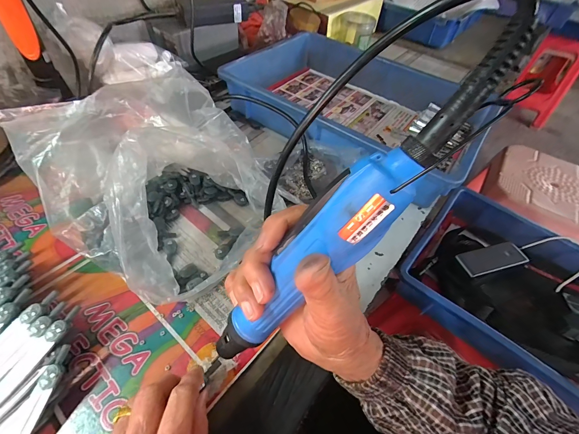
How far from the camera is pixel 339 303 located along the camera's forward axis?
0.168m

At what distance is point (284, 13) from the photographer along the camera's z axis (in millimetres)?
610

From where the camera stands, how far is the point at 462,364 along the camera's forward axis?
10.73 inches

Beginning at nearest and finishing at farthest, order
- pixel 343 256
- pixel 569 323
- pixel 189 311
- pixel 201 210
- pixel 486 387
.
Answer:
pixel 343 256 < pixel 486 387 < pixel 189 311 < pixel 201 210 < pixel 569 323

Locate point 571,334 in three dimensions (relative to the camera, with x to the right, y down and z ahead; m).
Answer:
(0.454, 0.189, 0.463)

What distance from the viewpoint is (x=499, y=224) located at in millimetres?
586

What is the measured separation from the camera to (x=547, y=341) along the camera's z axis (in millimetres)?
462

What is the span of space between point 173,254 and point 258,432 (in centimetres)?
21.0

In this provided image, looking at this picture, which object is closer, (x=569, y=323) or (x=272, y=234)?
(x=272, y=234)

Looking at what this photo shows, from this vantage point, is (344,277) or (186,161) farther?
(186,161)

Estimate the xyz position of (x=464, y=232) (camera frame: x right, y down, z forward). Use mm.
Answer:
(369, 32, 606)

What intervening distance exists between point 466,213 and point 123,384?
2.186 ft

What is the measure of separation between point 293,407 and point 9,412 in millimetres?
233

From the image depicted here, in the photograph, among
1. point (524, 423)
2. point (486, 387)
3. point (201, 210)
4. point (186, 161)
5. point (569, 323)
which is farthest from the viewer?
point (569, 323)

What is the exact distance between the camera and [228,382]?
27.0 centimetres

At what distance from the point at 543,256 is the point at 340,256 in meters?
0.602

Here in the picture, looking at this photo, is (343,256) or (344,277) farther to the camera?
(344,277)

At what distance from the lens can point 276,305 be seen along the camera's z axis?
18.9 centimetres

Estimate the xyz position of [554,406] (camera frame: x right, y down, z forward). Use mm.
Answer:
(217, 156, 236)

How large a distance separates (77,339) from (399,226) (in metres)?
0.402

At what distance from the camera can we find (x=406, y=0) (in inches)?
35.03

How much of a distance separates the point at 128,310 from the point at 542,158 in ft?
3.743

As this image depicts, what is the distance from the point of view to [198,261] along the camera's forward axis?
1.154 ft
